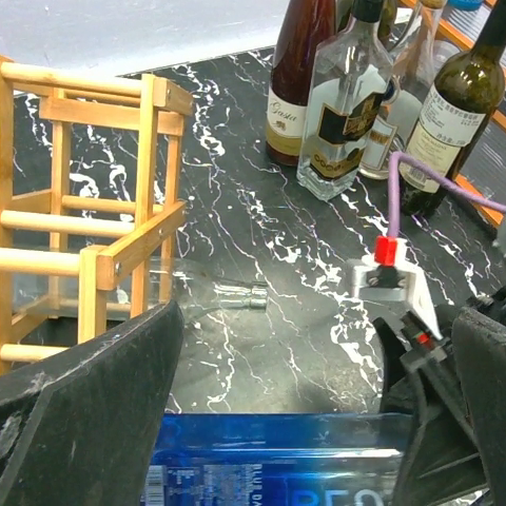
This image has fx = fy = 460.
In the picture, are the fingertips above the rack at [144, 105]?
No.
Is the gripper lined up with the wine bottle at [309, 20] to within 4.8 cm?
No
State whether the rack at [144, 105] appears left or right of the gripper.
Confirmed: left.
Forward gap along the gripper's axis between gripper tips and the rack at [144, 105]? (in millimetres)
About 208 mm.
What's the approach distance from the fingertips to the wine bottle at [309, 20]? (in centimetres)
40.0 cm ahead.
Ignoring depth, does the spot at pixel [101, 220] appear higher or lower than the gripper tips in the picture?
In the picture, the spot at pixel [101, 220] appears higher than the gripper tips.
